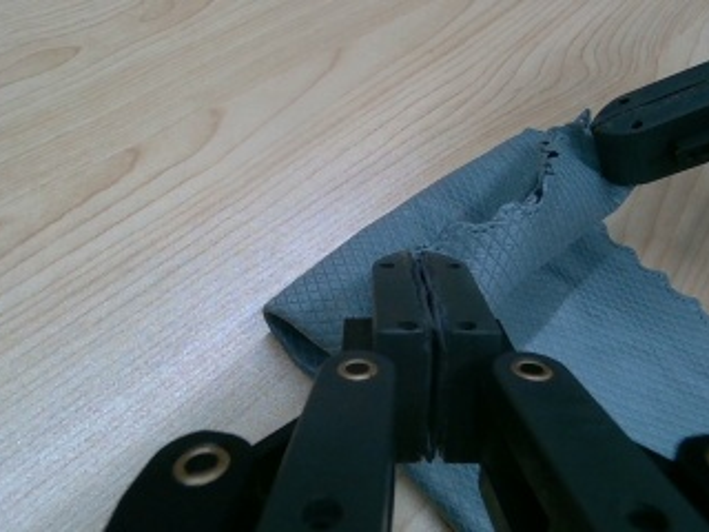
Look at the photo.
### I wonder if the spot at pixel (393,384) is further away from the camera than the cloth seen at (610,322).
No.

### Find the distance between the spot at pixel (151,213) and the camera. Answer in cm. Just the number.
15.4

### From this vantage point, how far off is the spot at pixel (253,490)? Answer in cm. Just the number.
5.8

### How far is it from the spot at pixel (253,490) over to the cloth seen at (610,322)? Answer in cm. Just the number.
13.8

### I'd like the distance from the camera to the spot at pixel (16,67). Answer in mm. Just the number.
176

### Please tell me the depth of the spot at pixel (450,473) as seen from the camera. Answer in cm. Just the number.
10.5

